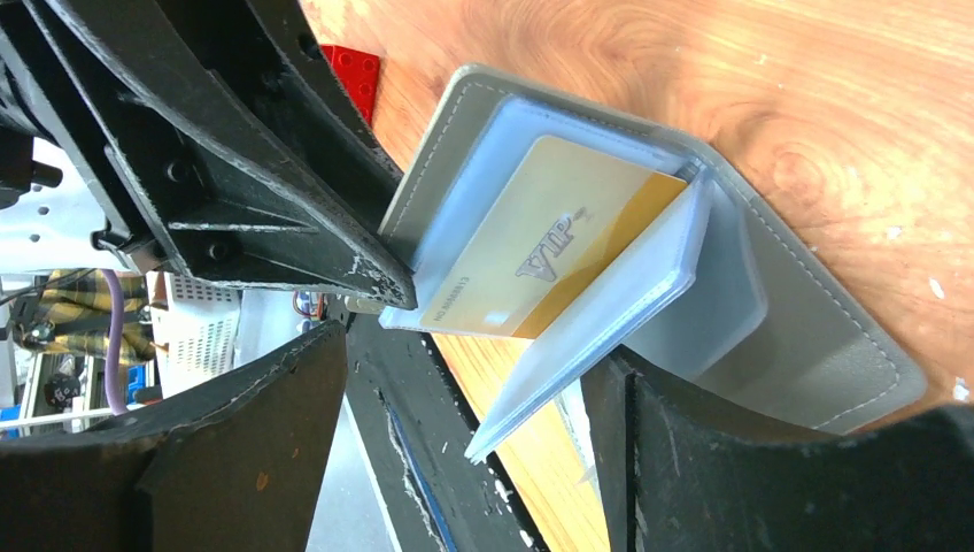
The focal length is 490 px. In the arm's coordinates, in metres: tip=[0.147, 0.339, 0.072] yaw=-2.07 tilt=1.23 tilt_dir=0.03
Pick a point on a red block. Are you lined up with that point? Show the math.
Red block: at (353, 63)
Where the gripper would land if it went straight down: (516, 330)
Gap right in the image ≈ -0.189 m
Gap up in the image ≈ 0.175 m
Image right, in the arm's axes = (cos(yaw), sin(yaw)) = (cos(-2.07), sin(-2.07)) = (-0.479, -0.878)
Image up, in the arm's axes = (-sin(yaw), cos(yaw)) = (0.878, -0.479)
Move = gap right × image right + gap up × image up = -0.189 × (-0.479, -0.878) + 0.175 × (0.878, -0.479) = (0.244, 0.082) m
Goal = tip + move = (0.147, 0.339) + (0.244, 0.082) = (0.391, 0.421) m
Length of the move = √(0.244² + 0.082²) = 0.257 m
Lined up (within 0.02 m)? 0.257 ≥ 0.02, so no
